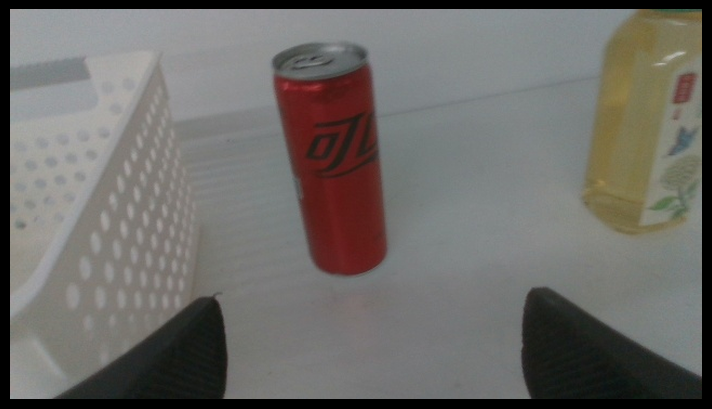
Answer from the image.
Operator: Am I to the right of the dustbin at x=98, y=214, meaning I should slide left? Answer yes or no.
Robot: yes
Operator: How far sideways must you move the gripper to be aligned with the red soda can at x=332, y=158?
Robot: left: 1.7 cm
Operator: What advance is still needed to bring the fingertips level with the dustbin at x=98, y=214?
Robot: 7.9 cm
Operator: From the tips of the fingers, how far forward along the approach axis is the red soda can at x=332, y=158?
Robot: 16.5 cm
